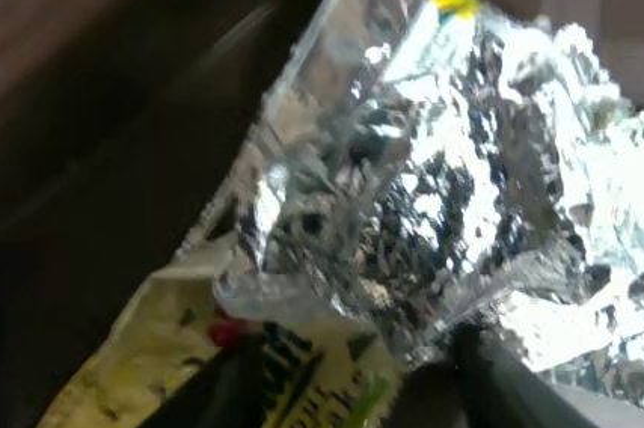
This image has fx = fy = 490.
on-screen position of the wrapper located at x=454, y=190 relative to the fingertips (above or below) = Above.
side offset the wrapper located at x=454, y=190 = Right: 16mm.
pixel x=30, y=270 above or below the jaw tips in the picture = Above.
